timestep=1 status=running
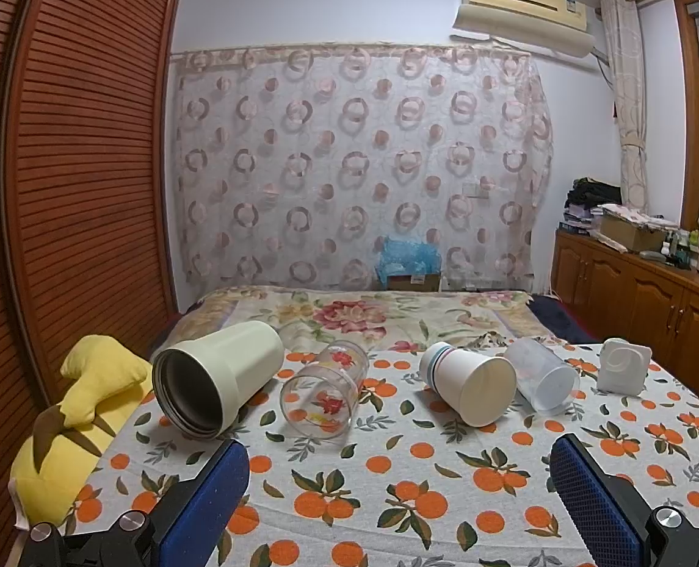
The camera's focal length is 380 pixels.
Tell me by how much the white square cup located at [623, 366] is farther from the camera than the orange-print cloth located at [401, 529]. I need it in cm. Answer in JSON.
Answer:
{"estimate_cm": 13.2}
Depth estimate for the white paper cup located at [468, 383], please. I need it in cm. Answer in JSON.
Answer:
{"estimate_cm": 30.3}
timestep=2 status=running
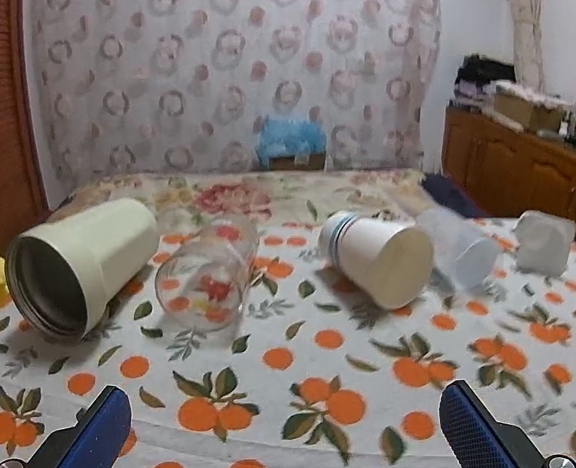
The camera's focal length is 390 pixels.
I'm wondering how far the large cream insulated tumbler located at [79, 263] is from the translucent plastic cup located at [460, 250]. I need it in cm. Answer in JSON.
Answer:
{"estimate_cm": 29.8}
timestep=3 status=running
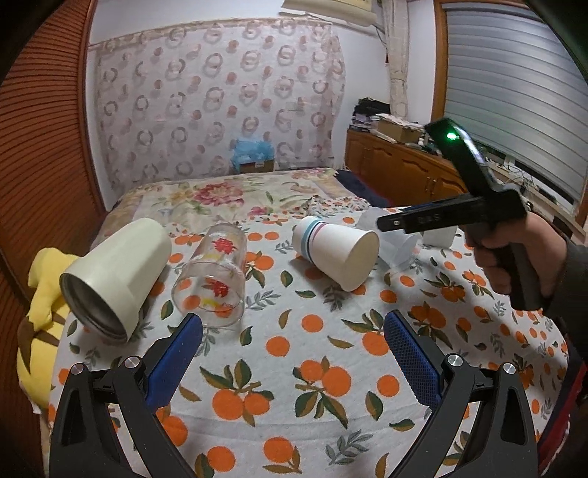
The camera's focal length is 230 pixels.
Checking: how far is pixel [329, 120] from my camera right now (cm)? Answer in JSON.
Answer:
{"estimate_cm": 191.3}
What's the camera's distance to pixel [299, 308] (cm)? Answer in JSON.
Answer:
{"estimate_cm": 22.5}
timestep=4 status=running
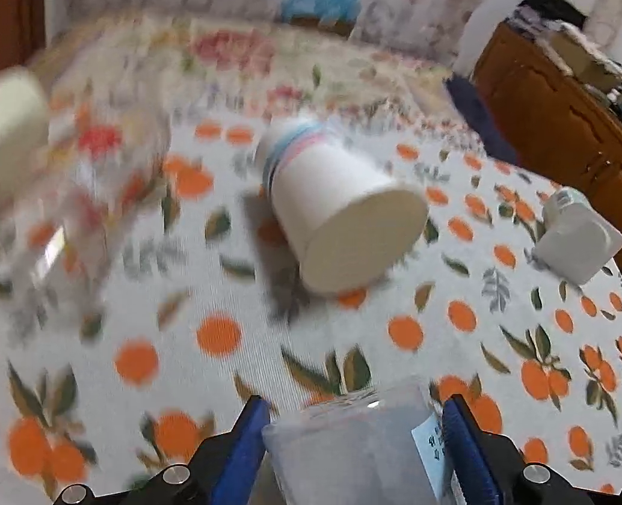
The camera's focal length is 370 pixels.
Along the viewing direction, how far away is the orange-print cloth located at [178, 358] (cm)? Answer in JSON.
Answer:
{"estimate_cm": 15.5}
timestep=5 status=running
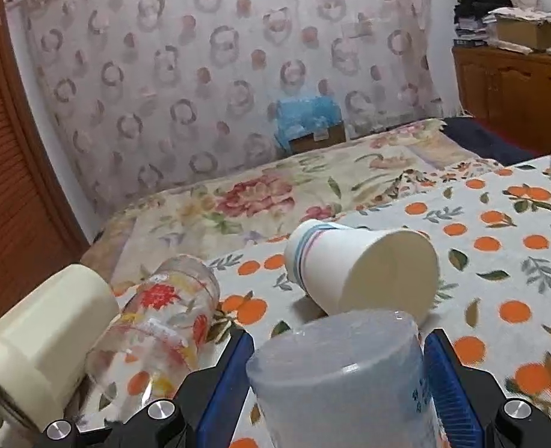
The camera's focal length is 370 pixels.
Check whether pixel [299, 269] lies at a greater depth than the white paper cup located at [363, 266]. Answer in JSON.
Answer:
{"estimate": true}
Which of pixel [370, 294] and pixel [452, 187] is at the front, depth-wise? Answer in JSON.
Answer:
{"estimate": "pixel [370, 294]"}
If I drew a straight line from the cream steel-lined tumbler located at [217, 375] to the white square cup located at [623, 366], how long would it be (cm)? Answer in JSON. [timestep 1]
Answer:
{"estimate_cm": 43.4}
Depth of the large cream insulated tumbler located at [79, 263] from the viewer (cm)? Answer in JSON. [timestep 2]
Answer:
{"estimate_cm": 23.6}
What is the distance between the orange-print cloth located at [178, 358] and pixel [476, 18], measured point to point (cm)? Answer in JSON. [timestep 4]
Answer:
{"estimate_cm": 228.5}
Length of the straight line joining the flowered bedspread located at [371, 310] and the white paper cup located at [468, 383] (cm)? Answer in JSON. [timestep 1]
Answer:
{"estimate_cm": 109.3}
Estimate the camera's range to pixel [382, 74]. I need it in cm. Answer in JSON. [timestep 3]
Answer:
{"estimate_cm": 173.5}
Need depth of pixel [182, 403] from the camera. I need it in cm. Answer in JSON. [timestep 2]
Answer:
{"estimate_cm": 21.4}
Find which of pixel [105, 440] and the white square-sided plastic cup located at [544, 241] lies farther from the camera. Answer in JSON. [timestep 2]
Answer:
{"estimate": "white square-sided plastic cup located at [544, 241]"}
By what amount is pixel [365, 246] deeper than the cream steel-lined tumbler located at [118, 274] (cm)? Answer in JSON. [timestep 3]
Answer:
{"estimate_cm": 7.1}
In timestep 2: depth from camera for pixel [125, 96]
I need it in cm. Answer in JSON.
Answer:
{"estimate_cm": 191.7}
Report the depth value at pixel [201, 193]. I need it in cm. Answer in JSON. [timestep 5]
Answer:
{"estimate_cm": 134.7}
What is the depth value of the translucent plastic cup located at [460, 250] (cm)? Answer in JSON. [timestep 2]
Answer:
{"estimate_cm": 30.8}
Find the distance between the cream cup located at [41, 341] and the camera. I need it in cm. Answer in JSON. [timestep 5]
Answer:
{"estimate_cm": 20.8}
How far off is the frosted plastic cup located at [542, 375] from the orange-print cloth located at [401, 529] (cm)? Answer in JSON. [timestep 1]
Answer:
{"estimate_cm": 20.6}
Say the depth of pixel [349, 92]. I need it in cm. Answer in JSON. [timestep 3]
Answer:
{"estimate_cm": 181.0}
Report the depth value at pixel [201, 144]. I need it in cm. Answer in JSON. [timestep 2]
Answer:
{"estimate_cm": 211.3}
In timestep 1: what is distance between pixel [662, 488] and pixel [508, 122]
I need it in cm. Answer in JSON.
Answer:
{"estimate_cm": 224.7}
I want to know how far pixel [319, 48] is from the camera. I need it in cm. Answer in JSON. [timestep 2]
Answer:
{"estimate_cm": 198.1}
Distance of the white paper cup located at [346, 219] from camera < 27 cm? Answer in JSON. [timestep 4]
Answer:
{"estimate": true}
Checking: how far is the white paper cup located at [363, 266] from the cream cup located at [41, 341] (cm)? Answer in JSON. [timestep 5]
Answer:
{"estimate_cm": 21.6}
